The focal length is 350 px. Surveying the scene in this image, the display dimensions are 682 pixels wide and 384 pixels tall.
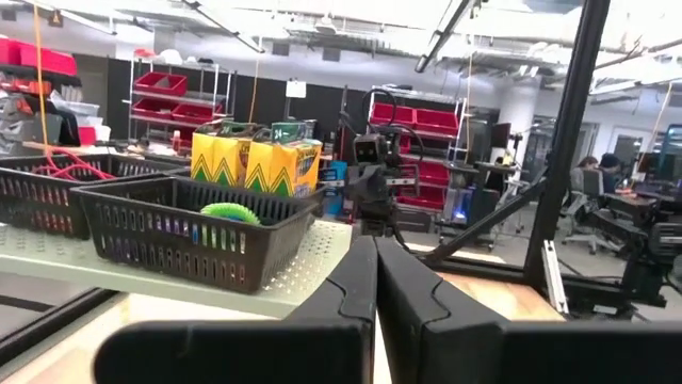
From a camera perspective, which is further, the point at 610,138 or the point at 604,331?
the point at 610,138

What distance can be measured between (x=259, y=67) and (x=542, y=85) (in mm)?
3654

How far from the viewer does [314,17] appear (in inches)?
174.94

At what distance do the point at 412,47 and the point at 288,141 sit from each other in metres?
4.62

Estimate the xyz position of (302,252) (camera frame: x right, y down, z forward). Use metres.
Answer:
(-0.041, 0.056, 0.341)

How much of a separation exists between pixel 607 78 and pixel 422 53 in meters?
2.22

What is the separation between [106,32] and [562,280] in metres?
5.57

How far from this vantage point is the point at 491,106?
172.48 inches

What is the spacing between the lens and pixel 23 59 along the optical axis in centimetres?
220.9

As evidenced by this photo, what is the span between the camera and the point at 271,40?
15.143 ft

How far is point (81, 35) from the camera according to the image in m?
4.36

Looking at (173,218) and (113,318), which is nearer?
(173,218)

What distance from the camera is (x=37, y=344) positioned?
37.3 centimetres

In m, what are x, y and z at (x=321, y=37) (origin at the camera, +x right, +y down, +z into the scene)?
(-0.299, -2.087, 4.563)

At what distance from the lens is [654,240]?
71.9 centimetres

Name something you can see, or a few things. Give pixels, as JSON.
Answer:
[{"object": "black mesh trays", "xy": [160, 230]}]

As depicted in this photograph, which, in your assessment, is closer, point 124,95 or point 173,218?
point 173,218

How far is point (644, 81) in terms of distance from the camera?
3.97 m
